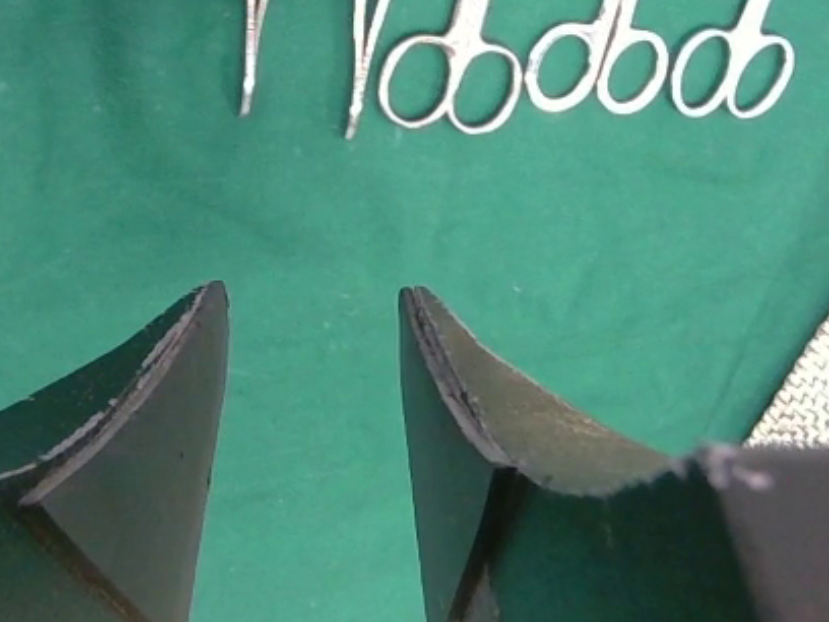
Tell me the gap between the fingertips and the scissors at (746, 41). 21.1 cm.
